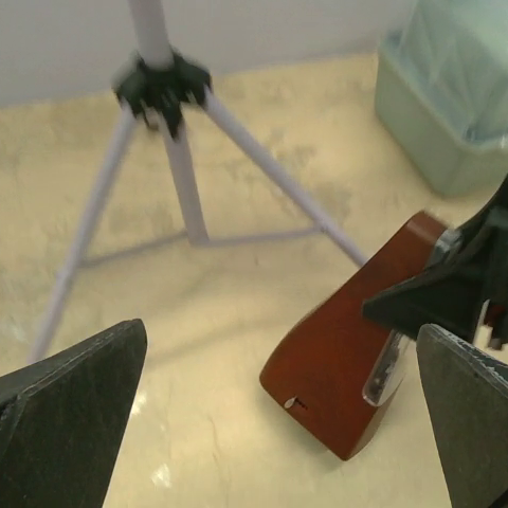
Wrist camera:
From the wrist camera view, is the stand located at (x=164, y=84) on the gripper's left side?

yes

Along the approach direction, how far must the gripper still advance to reach the stand located at (x=164, y=84) (centimetres)?

roughly 19.8 cm

